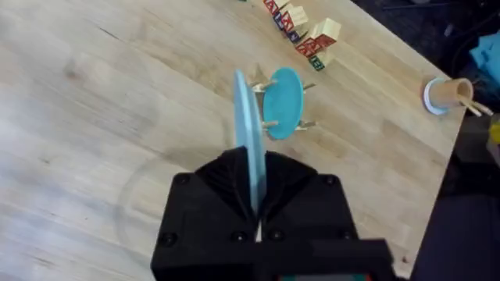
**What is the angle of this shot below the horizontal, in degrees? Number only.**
72

